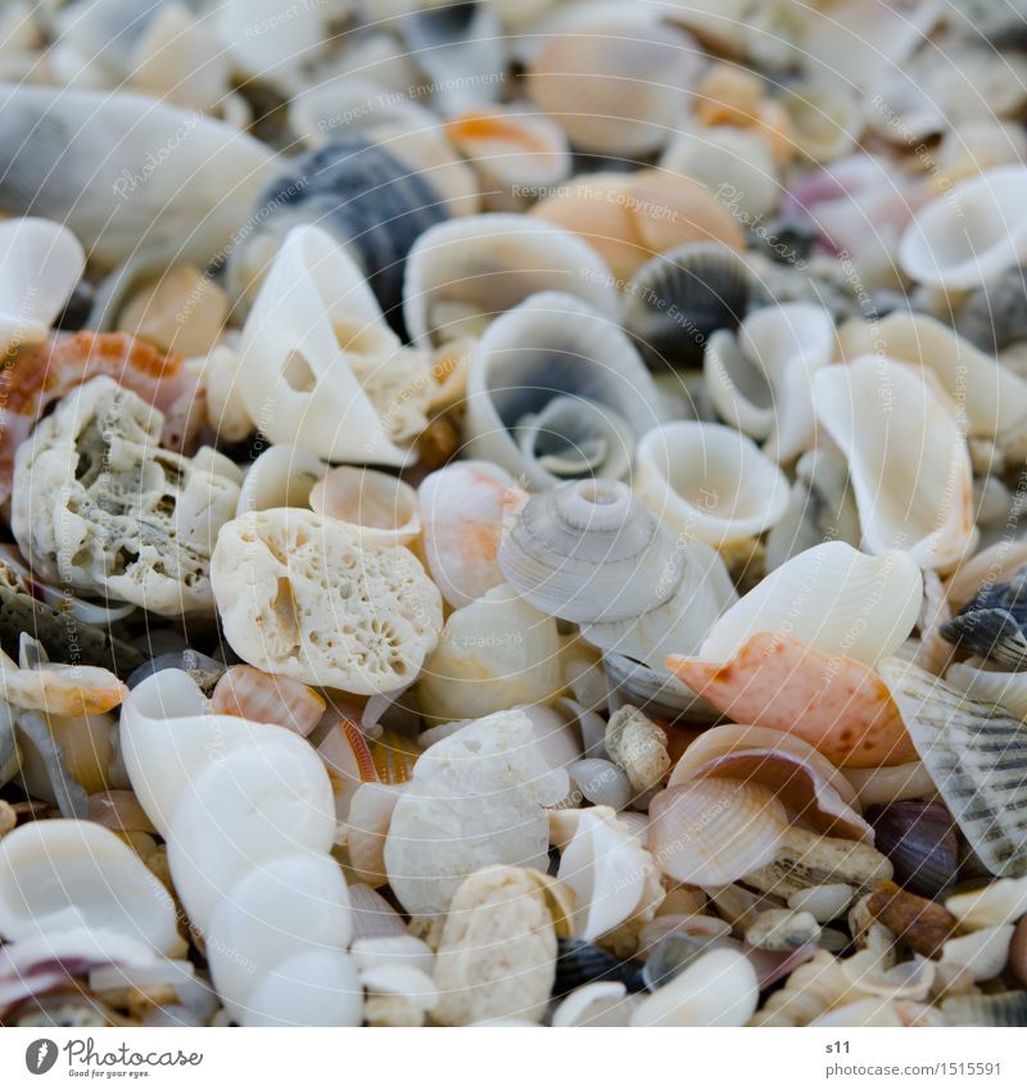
[INFO] the dark gray seashell located at (354, 212) ↔ the brown pebble located at (912, 918) distance: 0.081 m.
[INFO] sensor-to-dark gray seashell located at (354, 212) distance: 0.155 m.
[INFO] the white seashell located at (319, 354) z distance from camera: 0.142 m.
[INFO] estimated depth of the brown pebble: 0.125 m.
[INFO] the spiral seashell located at (557, 393) or the pink-tinged seashell located at (806, 700) in front: The pink-tinged seashell.
[INFO] the pink-tinged seashell located at (806, 700) to the tan shell located at (496, 950) straight line: 0.031 m.
